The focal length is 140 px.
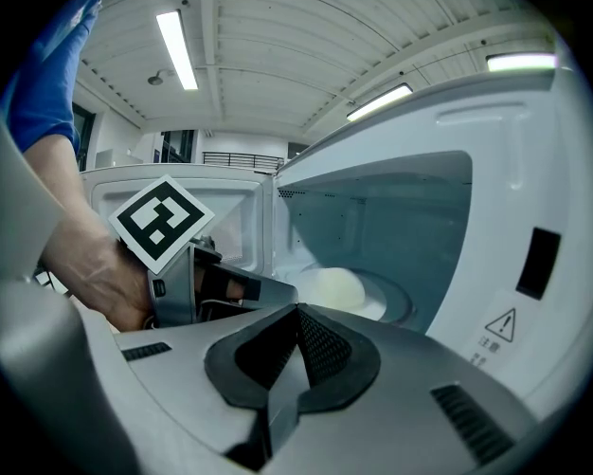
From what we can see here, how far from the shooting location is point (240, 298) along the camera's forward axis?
0.123m

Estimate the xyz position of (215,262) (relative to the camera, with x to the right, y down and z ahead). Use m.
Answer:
(-0.075, 0.023, 0.121)

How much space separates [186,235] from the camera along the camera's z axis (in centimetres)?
9.8

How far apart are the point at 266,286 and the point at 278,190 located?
0.671 feet

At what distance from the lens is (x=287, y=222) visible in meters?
0.309

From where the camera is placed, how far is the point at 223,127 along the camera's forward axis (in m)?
2.541

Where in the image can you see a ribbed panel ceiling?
(278, 80)

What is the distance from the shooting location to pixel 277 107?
7.338 feet

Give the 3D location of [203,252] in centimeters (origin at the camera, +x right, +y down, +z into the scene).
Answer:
(-8.3, 1.3, 11.3)

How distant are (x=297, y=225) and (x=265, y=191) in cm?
10.4

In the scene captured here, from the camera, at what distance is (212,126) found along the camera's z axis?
2466mm

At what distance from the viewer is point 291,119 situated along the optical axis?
270.4 cm

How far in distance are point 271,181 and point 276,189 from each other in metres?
0.018

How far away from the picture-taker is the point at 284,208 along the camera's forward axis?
29.8cm
